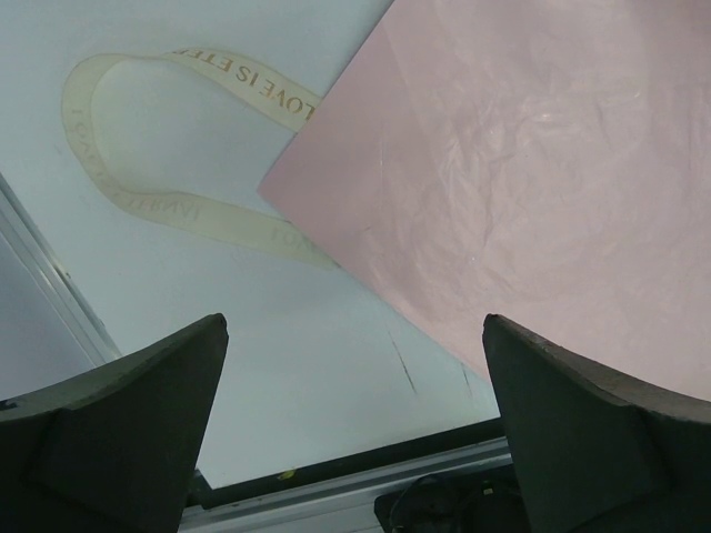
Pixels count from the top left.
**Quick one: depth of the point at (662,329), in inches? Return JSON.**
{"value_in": 11.7}

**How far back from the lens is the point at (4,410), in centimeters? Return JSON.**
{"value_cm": 7.1}

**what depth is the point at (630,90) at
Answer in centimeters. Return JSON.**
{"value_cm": 24.2}

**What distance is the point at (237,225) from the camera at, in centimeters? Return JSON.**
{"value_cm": 28.4}

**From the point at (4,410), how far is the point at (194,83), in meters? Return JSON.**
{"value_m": 0.229}

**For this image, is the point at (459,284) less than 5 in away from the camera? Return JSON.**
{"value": false}

